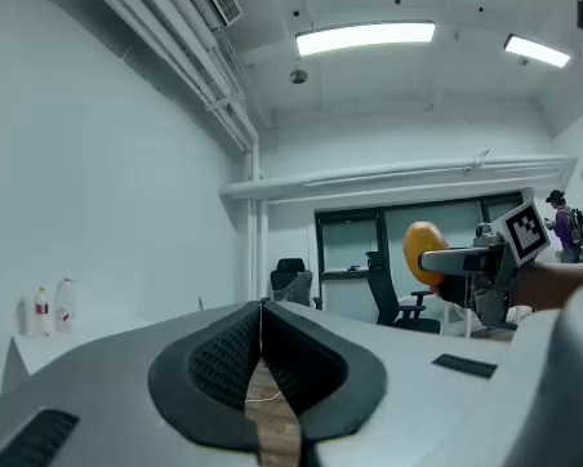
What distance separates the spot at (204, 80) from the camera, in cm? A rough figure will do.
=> approximately 136 cm
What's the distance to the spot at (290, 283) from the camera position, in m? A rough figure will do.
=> approximately 2.34 m
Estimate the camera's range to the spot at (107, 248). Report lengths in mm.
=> approximately 898 mm
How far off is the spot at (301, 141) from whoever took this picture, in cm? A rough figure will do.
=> approximately 252 cm
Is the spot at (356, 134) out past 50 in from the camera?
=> yes
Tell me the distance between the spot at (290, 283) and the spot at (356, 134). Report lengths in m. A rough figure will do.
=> approximately 2.13 m
